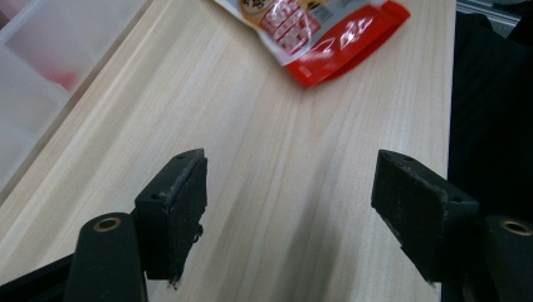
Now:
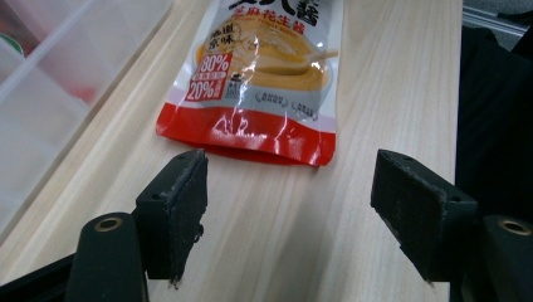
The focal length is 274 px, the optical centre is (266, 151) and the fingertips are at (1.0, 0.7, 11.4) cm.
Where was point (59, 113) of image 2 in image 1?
[36, 99]
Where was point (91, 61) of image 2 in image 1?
[69, 43]
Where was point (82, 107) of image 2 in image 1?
[61, 93]
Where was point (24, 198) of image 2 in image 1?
[1, 187]
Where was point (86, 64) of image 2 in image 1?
[63, 47]
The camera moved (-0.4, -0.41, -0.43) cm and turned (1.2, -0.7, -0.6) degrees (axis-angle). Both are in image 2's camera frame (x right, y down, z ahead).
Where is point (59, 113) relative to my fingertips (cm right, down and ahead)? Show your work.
Same point in image 1: (36, 99)
Lens distortion: small
Without the rotation = (36, 99) rotated by (-1.2, 0.7, 0.6) degrees = (43, 103)
Shift in x = 43 - 59 = -16 px
Pixels from centre = 43 - 266 = -223 px
Depth = (focal length * move right - pixels from centre * move ahead) / shift = (274 * (-0.4) - (-223) * (-0.43)) / (-16) = (-109.6 - 95.89) / (-16) = -205.49 / (-16) = 12.8 cm
Right of the camera ≈ -9.8 cm
Down from the camera ≈ -1.8 cm
Offset = (right, down, depth) - fingertips = (-9.8, -1.8, 12.8) - (1.0, 0.7, 11.4) = (-10.8, -2.5, 1.4) cm
Between the fingers? no
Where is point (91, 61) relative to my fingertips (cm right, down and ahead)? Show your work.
Same point in image 1: (69, 43)
Lens distortion: small
Without the rotation = (69, 43) rotated by (-1.2, 0.7, 0.6) degrees = (77, 48)
Shift in x = 77 - 91 = -14 px
Pixels from centre = 77 - 266 = -189 px
Depth = (focal length * move right - pixels from centre * move ahead) / shift = (274 * (-0.4) - (-189) * (-0.43)) / (-14) = (-109.6 - 81.27) / (-14) = -190.87 / (-14) = 13.6 cm
Right of the camera = (x - centre x) * depth / focal length = (91 - 266) * 13.6 / 274 = -8.7 cm
Down from the camera = (y - centre y) * depth / focal length = (61 - 151) * 13.6 / 274 = -4.5 cm
Offset = (right, down, depth) - fingertips = (-8.7, -4.5, 13.6) - (1.0, 0.7, 11.4) = (-9.7, -5.2, 2.2) cm
Between the fingers? no
